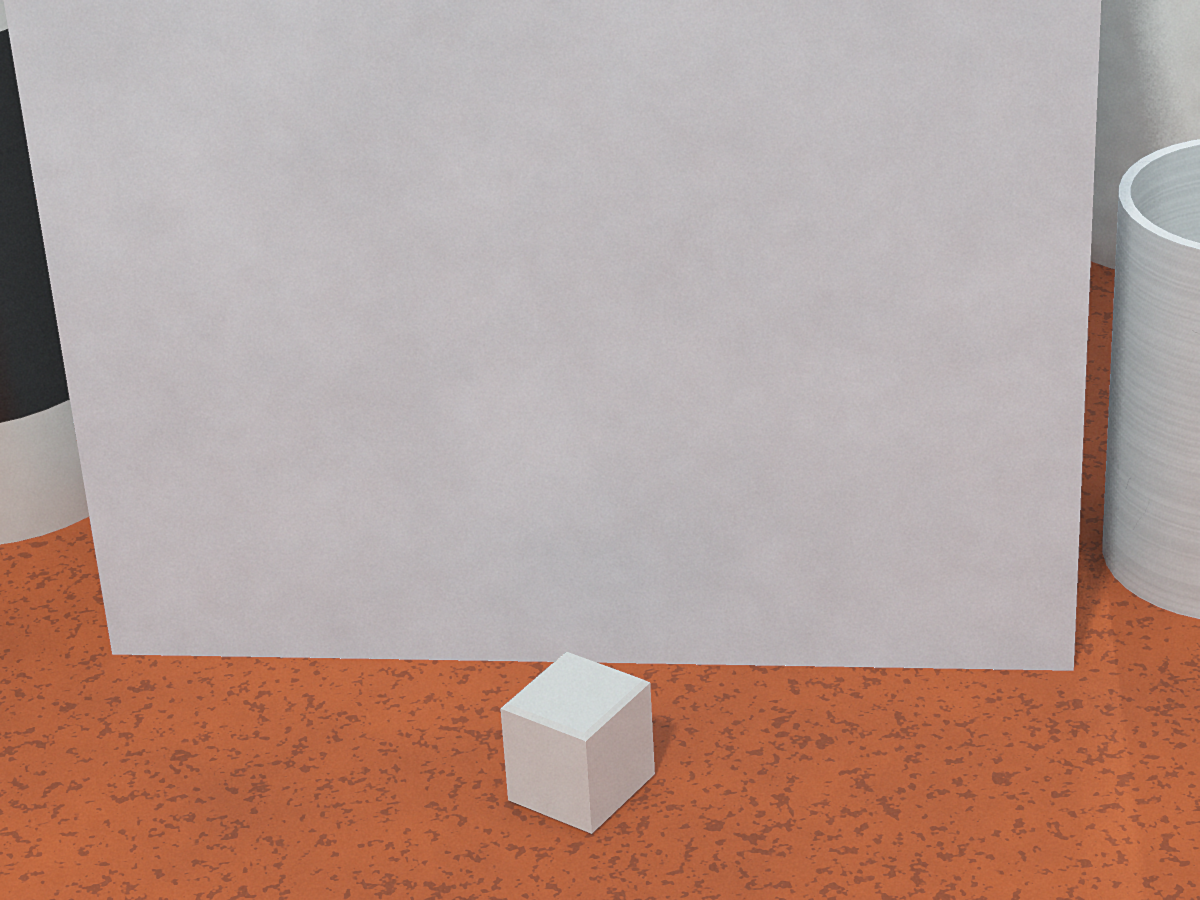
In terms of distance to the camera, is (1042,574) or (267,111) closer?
(267,111)

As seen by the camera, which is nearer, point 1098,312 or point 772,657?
point 772,657

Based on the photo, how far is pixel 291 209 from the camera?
2.409 ft

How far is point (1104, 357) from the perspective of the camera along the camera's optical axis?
923mm

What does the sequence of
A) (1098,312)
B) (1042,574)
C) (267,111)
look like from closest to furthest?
(267,111) → (1042,574) → (1098,312)

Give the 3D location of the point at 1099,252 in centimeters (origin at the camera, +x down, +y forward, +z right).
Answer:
(-6.5, 97.2, 16.4)

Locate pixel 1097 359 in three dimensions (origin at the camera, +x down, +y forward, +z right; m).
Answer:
(-0.028, 0.922, 0.154)

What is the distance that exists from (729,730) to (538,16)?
19.4cm

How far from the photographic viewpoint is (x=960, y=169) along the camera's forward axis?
0.711 m

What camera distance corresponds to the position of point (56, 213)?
0.741 meters

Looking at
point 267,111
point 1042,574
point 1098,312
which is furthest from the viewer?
point 1098,312

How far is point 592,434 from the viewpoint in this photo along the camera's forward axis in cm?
76.0

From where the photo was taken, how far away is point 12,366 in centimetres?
83.6

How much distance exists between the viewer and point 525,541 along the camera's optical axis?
779 mm

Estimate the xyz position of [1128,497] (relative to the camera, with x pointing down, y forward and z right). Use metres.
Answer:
(0.013, 0.801, 0.143)

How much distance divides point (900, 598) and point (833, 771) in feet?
0.174

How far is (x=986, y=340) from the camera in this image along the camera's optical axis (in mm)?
734

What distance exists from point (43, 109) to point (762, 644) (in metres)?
0.233

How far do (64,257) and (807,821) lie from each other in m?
0.234

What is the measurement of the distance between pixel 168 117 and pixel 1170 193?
0.270 metres

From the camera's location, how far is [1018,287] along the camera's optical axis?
28.58 inches

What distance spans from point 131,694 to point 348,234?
0.147 metres
